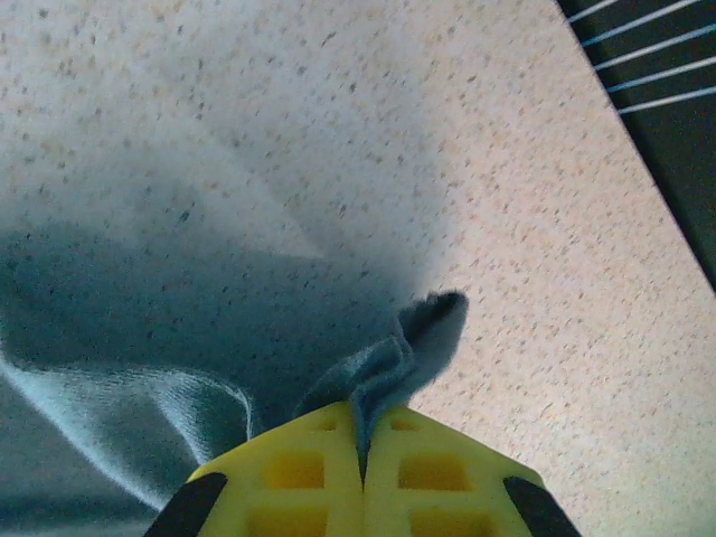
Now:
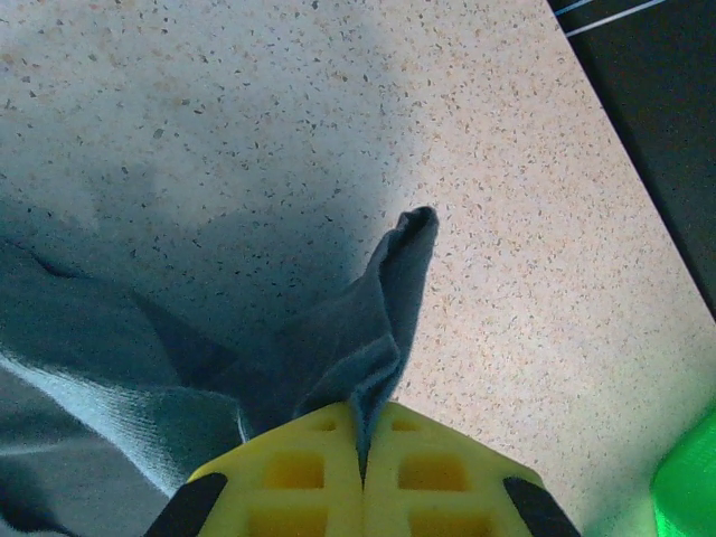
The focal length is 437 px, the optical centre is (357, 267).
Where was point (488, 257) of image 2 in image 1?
[522, 342]
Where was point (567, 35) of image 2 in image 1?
[620, 112]
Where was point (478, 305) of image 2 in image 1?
[508, 392]
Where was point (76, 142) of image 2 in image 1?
[104, 225]
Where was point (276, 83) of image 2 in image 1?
[308, 165]
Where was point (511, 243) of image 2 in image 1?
[548, 327]
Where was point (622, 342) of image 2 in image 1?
[670, 434]
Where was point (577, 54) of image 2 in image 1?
[629, 131]
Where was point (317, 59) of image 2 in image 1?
[351, 141]
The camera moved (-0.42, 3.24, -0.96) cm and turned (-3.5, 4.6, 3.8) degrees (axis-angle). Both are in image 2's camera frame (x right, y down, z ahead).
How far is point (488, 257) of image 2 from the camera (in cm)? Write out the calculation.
Same point in image 1: (522, 342)
Lens distortion: small
With the camera's turn undone = (522, 342) rotated by (3.5, -4.6, -3.8) degrees = (485, 304)
Shift in y = 304 - 257 = 47 px
Pixels from centre = 304 - 267 = 37 px
Depth = (focal length × move down - pixels from centre × move ahead) / shift = (437 × 3.24 - 37 × (-0.96)) / 47 = (1415.88 - (-35.52)) / 47 = 1451.4 / 47 = 30.9 cm
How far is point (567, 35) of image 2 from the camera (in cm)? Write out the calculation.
Same point in image 1: (620, 112)
Lens distortion: small
With the camera's turn undone = (620, 112) rotated by (3.5, -4.6, -3.8) degrees = (569, 73)
Shift in y = 73 - 35 = 38 px
Pixels from centre = 73 - 267 = -194 px
Depth = (focal length × move down - pixels from centre × move ahead) / shift = (437 × 3.24 - (-194) × (-0.96)) / 38 = (1415.88 - 186.24) / 38 = 1229.64 / 38 = 32.4 cm
